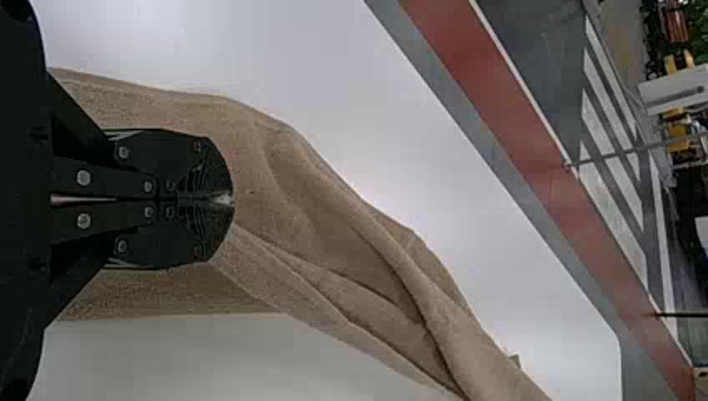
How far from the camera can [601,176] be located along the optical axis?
420.1cm

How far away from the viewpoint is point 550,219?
2.87m

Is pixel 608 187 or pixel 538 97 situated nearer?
pixel 538 97

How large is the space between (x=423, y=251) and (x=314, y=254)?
154mm

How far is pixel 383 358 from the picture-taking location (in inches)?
14.41

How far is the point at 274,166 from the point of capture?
32.7cm

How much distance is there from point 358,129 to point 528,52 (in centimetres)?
357.3

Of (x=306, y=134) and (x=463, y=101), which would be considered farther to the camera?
(x=463, y=101)

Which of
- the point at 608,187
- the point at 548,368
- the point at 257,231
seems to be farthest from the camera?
the point at 608,187

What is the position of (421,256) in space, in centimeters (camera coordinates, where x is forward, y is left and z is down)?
(43.4, -8.1, 6.9)

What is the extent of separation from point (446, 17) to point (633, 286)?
3.88 m

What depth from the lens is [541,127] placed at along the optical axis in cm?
319.2

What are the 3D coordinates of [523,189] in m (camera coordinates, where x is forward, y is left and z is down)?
(2.648, -1.244, -0.069)

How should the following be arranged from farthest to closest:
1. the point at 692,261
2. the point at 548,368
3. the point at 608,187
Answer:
the point at 692,261, the point at 608,187, the point at 548,368

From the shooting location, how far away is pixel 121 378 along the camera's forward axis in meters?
0.24

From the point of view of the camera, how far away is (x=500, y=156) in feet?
8.17

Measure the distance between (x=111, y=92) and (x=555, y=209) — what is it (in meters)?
3.30

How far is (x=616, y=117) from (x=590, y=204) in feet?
8.57

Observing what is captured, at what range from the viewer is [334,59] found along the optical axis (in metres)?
0.43

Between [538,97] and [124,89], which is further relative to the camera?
[538,97]

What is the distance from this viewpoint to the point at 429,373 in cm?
39.5

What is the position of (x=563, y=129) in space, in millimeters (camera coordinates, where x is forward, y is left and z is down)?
(3594, -2095, -696)

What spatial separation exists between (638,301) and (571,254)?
2004mm
